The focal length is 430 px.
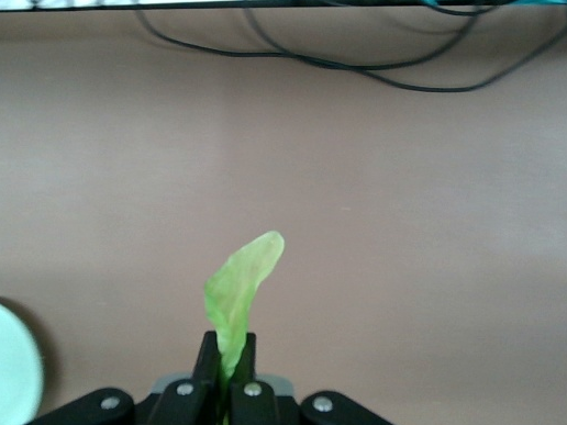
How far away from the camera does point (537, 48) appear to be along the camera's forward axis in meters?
0.499

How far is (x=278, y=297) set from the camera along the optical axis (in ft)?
1.662

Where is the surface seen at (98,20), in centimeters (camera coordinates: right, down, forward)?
(-23.3, -24.2, 51.5)

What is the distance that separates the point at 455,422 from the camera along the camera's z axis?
0.500 m

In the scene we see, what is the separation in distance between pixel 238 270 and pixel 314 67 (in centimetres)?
40.6

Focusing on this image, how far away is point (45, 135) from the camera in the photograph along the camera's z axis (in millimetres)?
516

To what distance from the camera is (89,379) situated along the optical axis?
1.688ft

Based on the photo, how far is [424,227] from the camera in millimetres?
502

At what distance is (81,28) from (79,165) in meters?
0.174

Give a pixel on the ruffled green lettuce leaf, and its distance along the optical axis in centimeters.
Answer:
(241,290), 14.8 centimeters

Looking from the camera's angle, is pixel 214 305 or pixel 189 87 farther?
pixel 189 87

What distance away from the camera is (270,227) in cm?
50.7

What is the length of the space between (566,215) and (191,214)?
432mm

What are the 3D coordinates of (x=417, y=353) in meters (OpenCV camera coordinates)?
(0.154, 0.162, 0.501)

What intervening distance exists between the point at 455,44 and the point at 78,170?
47.9 centimetres

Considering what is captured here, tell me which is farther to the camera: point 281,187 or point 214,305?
point 281,187

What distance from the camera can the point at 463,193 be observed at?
501 millimetres
